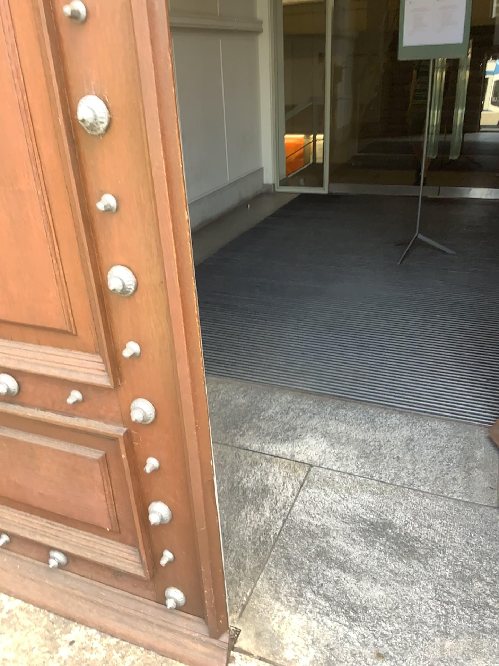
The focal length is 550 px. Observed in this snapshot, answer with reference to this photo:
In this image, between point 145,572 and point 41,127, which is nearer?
point 41,127

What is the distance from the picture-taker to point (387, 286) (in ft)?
12.8

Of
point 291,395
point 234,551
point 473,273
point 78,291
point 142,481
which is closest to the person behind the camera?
point 78,291

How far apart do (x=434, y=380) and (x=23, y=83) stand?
7.51 feet

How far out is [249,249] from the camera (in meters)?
4.72

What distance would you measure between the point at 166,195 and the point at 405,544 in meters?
1.43

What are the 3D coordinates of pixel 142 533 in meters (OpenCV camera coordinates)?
(-0.27, 0.54, 1.44)

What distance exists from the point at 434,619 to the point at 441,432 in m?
0.92

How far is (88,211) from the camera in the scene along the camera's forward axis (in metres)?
1.06

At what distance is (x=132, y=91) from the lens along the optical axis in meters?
0.91

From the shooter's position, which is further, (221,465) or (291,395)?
(291,395)

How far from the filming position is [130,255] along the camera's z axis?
1067 mm

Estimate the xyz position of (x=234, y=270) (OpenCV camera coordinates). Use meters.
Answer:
(-0.11, -0.43, 4.31)

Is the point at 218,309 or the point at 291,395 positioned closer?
the point at 291,395

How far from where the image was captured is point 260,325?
3410 mm

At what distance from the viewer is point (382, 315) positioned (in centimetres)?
348

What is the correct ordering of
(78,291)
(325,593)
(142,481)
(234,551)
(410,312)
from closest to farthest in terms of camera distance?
(78,291), (142,481), (325,593), (234,551), (410,312)

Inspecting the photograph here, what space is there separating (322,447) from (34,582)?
3.84ft

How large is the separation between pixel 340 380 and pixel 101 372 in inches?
68.4

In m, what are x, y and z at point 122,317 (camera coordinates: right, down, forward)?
(-0.26, -0.02, 1.14)

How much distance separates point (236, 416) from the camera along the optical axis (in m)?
2.51

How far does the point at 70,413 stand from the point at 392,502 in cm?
122

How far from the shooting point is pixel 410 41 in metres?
3.79
